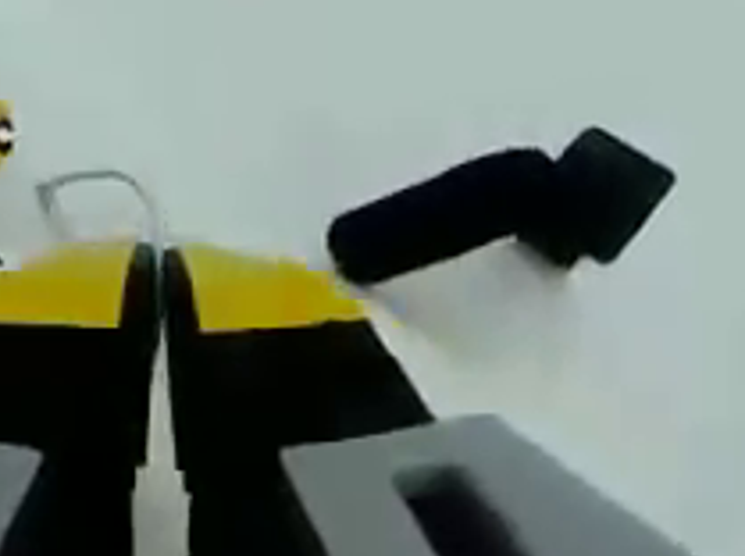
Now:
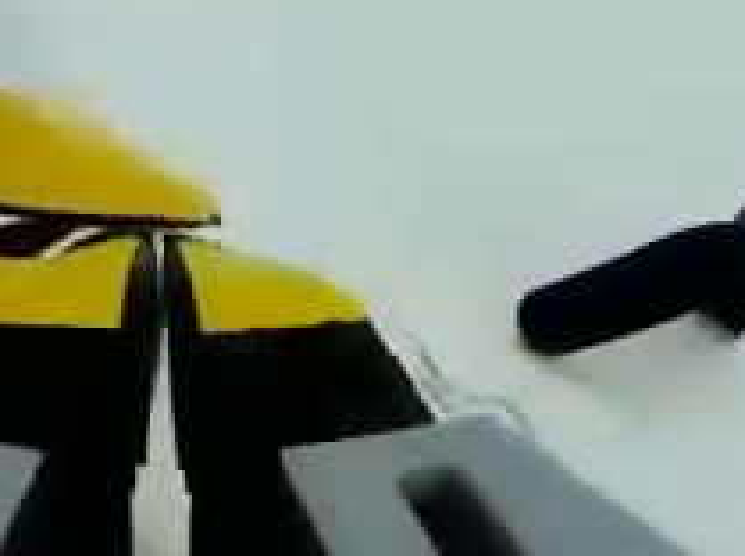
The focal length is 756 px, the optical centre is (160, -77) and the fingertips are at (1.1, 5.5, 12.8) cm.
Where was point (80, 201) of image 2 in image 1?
out of view
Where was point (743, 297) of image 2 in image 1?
[572, 230]
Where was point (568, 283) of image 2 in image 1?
[376, 207]
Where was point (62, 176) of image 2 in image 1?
out of view
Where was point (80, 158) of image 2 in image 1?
out of view
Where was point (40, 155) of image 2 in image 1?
out of view
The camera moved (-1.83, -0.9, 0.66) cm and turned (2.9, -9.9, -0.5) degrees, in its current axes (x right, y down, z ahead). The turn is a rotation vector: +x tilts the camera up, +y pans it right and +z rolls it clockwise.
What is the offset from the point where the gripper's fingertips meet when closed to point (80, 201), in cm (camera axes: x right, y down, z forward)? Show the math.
Same point in image 1: out of view, so can't triangulate
Depth by eye ≈ 14.7 cm
Right of the camera ≈ -1.6 cm
Down from the camera ≈ 5.7 cm
From the fingertips = (right, down, depth) - fingertips = (-1.6, 5.7, 14.7) - (1.1, 5.5, 12.8) = (-2.7, 0.2, 1.9) cm
Is that point where the fingertips would close? no
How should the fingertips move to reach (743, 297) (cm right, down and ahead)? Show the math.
Same point in image 1: (572, 230)
Lens distortion: too large to triangulate
Depth by eye ≈ 13.4 cm
Right of the camera ≈ 15.2 cm
Down from the camera ≈ 9.8 cm
From the fingertips = (right, down, depth) - fingertips = (15.2, 9.8, 13.4) - (1.1, 5.5, 12.8) = (14.1, 4.3, 0.6) cm
Is that point where the fingertips would close? no
